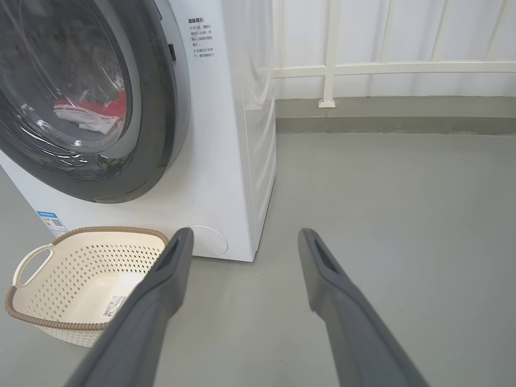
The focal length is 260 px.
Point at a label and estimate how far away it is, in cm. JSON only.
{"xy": [50, 218], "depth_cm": 66.5}
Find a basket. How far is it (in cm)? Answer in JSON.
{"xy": [69, 299], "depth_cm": 56.9}
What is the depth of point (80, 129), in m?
0.54
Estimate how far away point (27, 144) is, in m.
0.49
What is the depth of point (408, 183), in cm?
75.6
